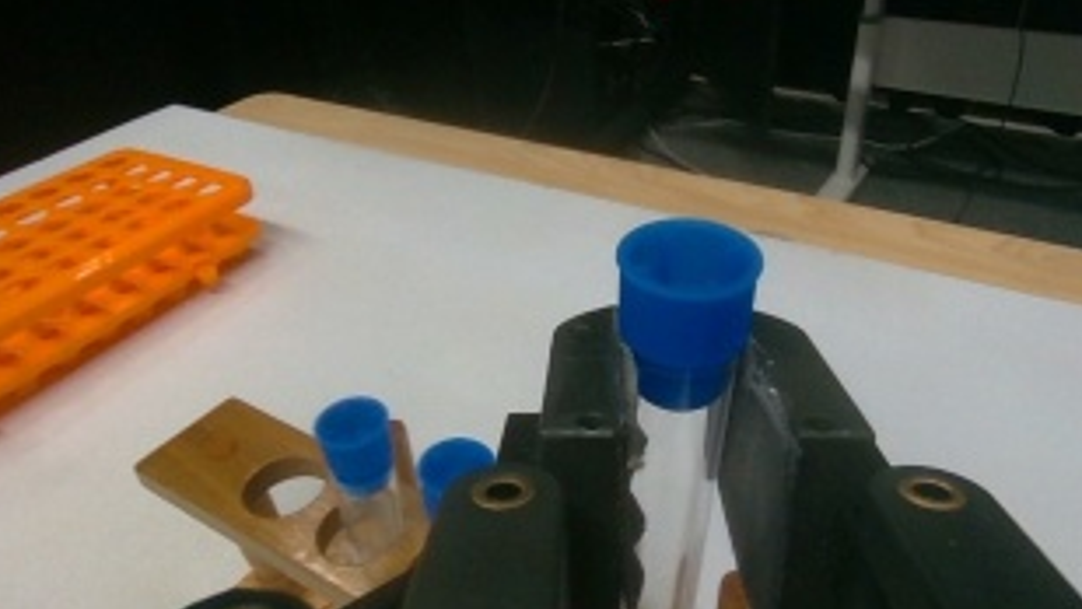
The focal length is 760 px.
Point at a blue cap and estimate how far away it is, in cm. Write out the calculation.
Pixel: (688, 260)
Endpoints: (689, 218), (689, 407)
Apparent size = 407 - 218 = 189 px
Real size: about 1.9 cm
Depth = focal length * real size / apparent size = 760 * 1.9 / 189 = 7.6 cm
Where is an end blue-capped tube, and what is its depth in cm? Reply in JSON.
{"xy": [453, 449], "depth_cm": 16.2}
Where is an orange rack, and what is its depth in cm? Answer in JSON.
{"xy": [8, 292], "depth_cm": 36.8}
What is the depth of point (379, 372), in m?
0.379
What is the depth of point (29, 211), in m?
0.431
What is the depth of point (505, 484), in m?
0.070
